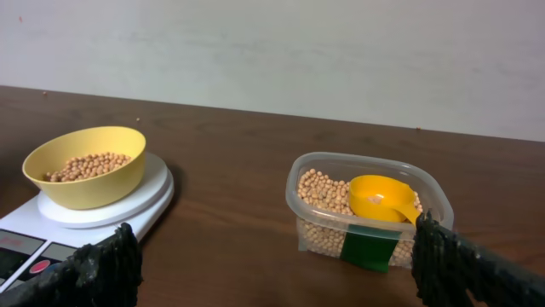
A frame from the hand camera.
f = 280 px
[INFO] distance, fingertips to the green label at (370, 248): 20.0 cm
